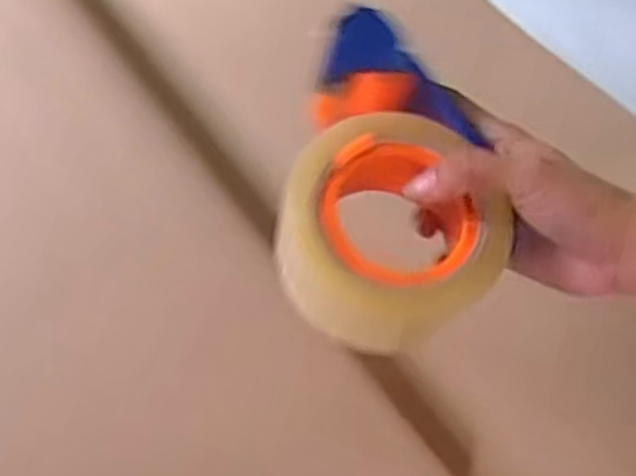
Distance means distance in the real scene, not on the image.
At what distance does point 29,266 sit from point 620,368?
372 millimetres

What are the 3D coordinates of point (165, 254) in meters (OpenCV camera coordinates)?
(-0.102, 0.011, 0.502)

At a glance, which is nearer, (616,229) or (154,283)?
(616,229)

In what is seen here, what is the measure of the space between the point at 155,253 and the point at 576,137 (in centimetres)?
36.2

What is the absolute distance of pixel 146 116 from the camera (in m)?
0.536

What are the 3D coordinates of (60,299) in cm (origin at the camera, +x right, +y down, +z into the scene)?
(-16.6, 3.9, 48.3)

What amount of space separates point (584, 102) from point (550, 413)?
0.275 metres

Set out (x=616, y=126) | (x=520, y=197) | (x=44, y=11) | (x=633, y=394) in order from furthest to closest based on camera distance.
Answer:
1. (x=616, y=126)
2. (x=44, y=11)
3. (x=633, y=394)
4. (x=520, y=197)

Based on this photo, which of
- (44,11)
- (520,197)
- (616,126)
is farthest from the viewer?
(616,126)

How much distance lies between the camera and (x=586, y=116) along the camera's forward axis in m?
0.630

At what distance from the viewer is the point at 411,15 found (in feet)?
2.178

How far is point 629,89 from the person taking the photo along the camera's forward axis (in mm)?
632

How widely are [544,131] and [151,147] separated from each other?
33.2cm

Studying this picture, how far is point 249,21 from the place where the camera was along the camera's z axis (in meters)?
0.664

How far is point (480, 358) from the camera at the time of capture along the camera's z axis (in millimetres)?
488

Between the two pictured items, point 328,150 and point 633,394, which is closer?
point 328,150

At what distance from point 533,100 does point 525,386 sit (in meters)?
0.267

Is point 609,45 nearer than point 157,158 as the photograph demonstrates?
No

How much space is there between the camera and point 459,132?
379 millimetres

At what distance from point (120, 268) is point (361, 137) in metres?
0.213

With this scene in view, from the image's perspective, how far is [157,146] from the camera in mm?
523

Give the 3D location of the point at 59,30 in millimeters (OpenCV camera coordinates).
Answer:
(-189, -151, 545)

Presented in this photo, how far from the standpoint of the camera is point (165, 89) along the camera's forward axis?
0.591m
